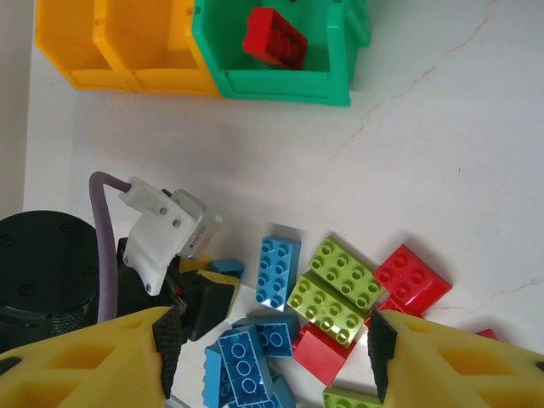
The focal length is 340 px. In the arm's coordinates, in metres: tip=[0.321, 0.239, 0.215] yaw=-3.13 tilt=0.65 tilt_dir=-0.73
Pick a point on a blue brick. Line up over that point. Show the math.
Blue brick: at (278, 270)
Where the gripper would land: (395, 236)
Gap right in the image ≈ -0.096 m
Gap up in the image ≈ -0.035 m
Image right, in the arm's axes = (cos(yaw), sin(yaw)) = (cos(-3.13), sin(-3.13)) = (-1.000, -0.012)
Image up, in the arm's axes = (-sin(yaw), cos(yaw)) = (0.012, -1.000)
Move = gap right · image right + gap up · image up = -0.096 · (-1.000, -0.012) + (-0.035) · (0.012, -1.000) = (0.096, 0.036) m
New position = tip + move = (0.321, 0.239) + (0.096, 0.036) = (0.417, 0.275) m
Length of the move = √(0.096² + 0.036²) = 0.103 m
Lined up before moving (within 0.02 m)? 0.103 ≥ 0.02, so no
